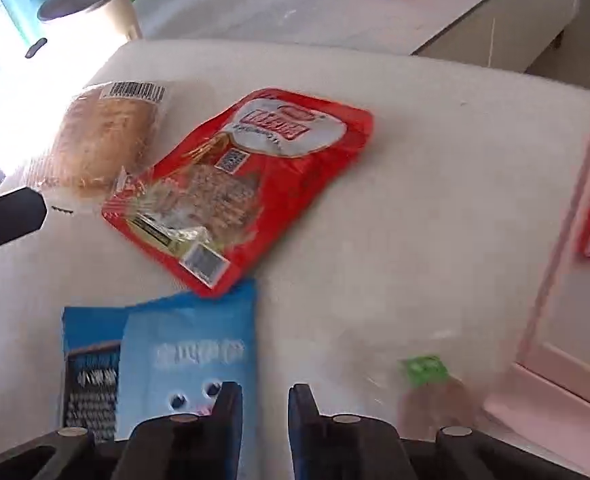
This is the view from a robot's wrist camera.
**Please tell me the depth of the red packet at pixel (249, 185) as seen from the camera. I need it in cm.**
23.1

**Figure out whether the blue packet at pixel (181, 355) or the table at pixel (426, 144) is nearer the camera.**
blue packet

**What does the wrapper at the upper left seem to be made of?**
clear plastic film

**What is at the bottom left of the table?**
a blue packet

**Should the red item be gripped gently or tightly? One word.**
Gently

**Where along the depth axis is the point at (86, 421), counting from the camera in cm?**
18.0

